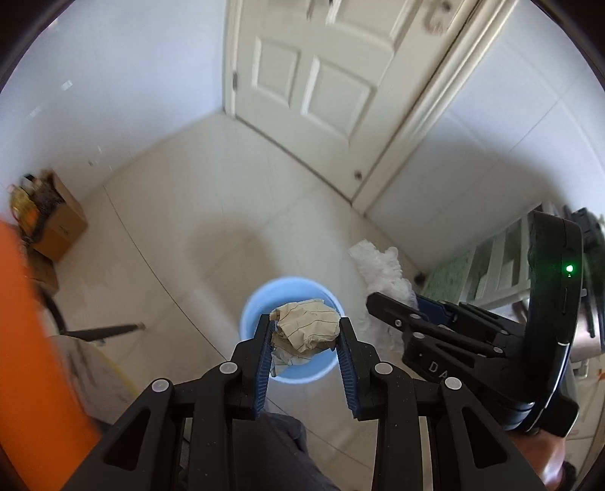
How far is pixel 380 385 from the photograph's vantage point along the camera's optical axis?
0.204 ft

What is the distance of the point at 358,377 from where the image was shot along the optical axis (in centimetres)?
6.8

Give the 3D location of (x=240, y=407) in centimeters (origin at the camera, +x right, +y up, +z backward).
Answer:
(-1.8, -4.8, -5.8)

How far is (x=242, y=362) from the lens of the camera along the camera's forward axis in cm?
7.3

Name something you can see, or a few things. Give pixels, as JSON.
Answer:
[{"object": "crumpled lined paper ball", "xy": [306, 327]}, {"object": "light blue bin", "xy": [257, 306]}]

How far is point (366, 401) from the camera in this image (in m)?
0.059

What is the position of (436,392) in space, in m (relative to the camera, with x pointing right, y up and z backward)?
(0.044, -0.045, -0.055)

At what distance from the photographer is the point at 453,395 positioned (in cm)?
4.8

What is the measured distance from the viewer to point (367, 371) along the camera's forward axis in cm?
7.0

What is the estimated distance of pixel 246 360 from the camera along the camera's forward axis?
0.243 ft

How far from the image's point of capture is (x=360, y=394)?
6.1 centimetres
